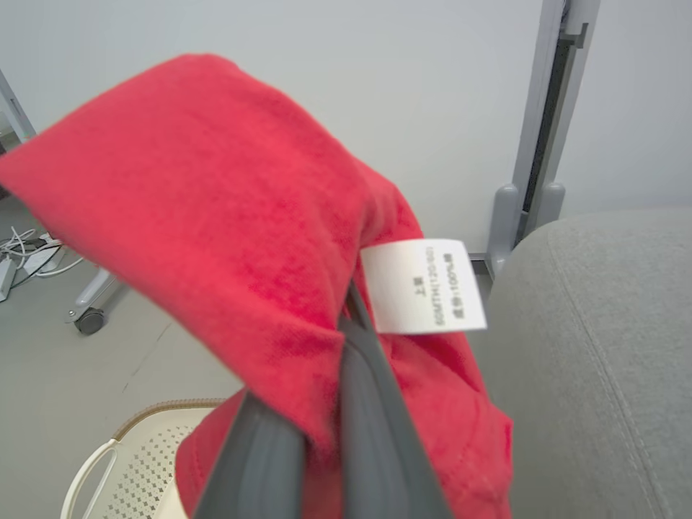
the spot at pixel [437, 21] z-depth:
51 cm
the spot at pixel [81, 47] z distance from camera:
57 cm
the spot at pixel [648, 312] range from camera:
28 cm
